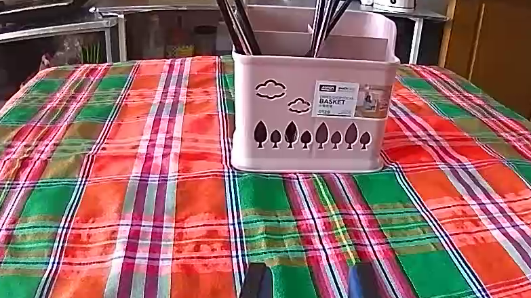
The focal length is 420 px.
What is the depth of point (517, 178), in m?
0.405
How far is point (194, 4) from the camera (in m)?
1.183
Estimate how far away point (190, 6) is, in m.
1.150
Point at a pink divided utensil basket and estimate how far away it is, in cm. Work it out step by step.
Pixel: (305, 113)
Edges: (234, 87), (390, 95)
Span in pixels = sqrt((390 - 234)^2 + (95 - 87)^2) = 156 px
Actual span: about 13.8 cm
Distance = focal length * actual span / span in pixels = 420 * 13.8 / 156 = 37.2 cm
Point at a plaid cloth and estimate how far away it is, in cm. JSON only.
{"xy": [83, 236], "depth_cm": 27.7}
